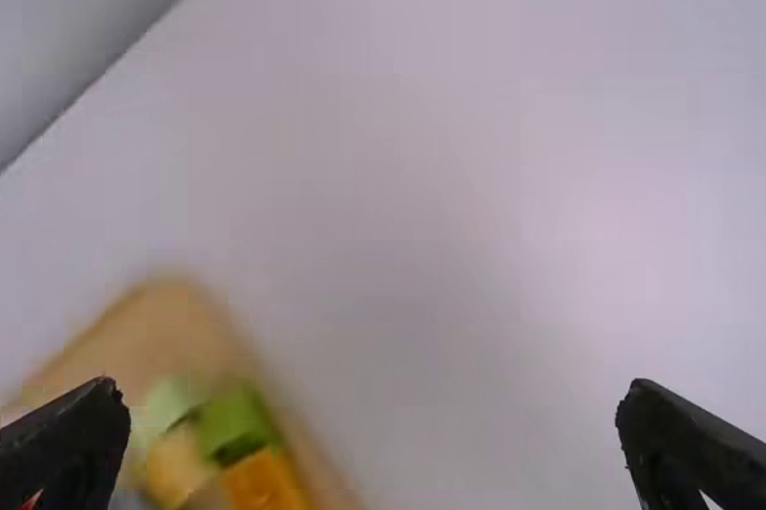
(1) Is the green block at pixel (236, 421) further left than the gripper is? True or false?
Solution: true
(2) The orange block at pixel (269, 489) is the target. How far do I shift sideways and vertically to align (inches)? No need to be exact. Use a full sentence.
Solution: For a straight-on approach to the orange block at pixel (269, 489), shift the end effector 2 inches to the left and 6 inches down.
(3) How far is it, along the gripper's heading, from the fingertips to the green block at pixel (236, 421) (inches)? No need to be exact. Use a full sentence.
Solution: Measured along the approach axis, the fingertips are short of the green block at pixel (236, 421) by 5 inches.
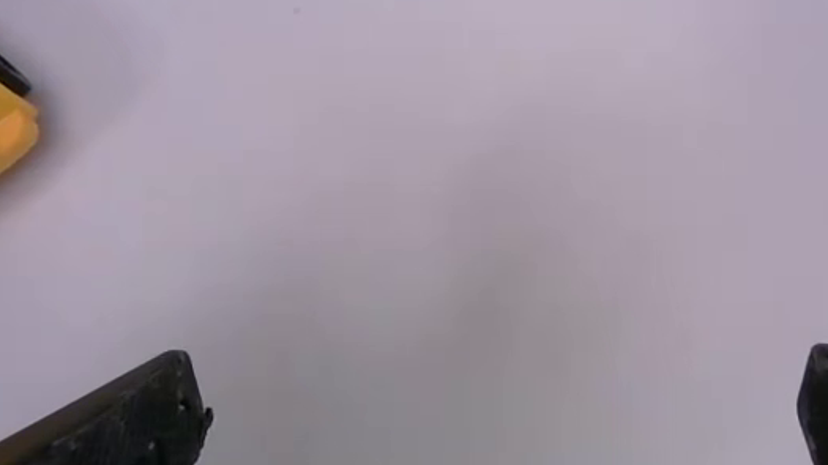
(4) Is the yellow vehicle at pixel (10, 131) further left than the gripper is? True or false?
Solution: true
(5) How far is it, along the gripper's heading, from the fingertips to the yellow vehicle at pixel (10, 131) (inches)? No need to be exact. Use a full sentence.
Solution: Measured along the approach axis, the fingertips are short of the yellow vehicle at pixel (10, 131) by 2 inches.
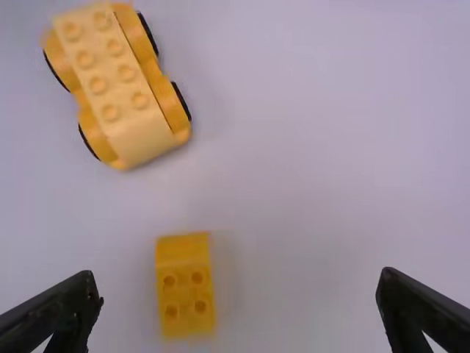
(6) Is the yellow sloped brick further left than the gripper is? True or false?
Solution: true
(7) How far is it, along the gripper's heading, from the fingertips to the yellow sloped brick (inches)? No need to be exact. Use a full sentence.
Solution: Measured along the approach axis, the fingertips are short of the yellow sloped brick by 2 inches.
